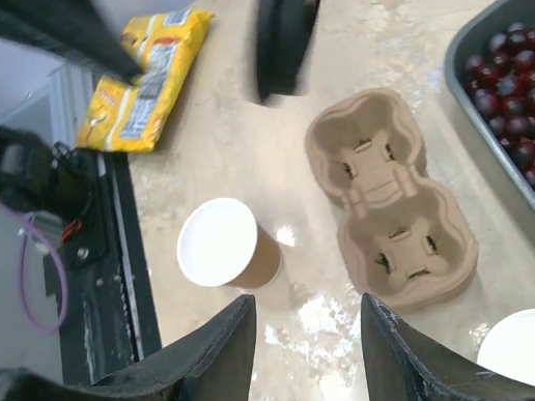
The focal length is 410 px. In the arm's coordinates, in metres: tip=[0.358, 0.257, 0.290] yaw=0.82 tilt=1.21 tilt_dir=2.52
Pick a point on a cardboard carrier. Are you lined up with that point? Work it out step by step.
Cardboard carrier: at (395, 196)
Where the gripper would land, going straight down: (400, 354)
Offset right in the picture ≈ 0.014 m
Offset up in the picture ≈ 0.129 m
Picture right, in the arm's axes = (cos(yaw), sin(yaw)) = (cos(0.82), sin(0.82)) = (0.682, 0.731)
Picture up, in the arm's axes = (-sin(yaw), cos(yaw)) = (-0.731, 0.682)
Move = offset right · picture right + offset up · picture up = 0.014 · (0.682, 0.731) + 0.129 · (-0.731, 0.682) = (-0.085, 0.098) m
Goal = tip + move = (0.358, 0.257) + (-0.085, 0.098) = (0.273, 0.355) m
Distance to move = √((-0.085)² + 0.098²) = 0.130 m
Lined up (within 0.02 m)? 0.130 ≥ 0.02, so no
